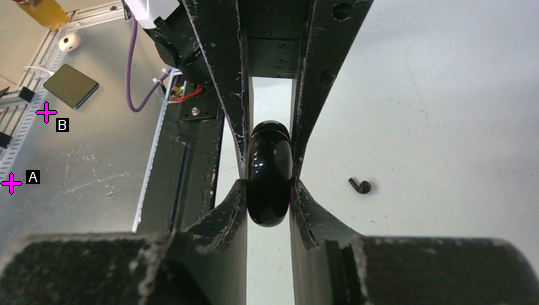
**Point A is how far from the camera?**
53.3 cm

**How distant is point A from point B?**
16.7 cm

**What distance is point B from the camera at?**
60.3 cm

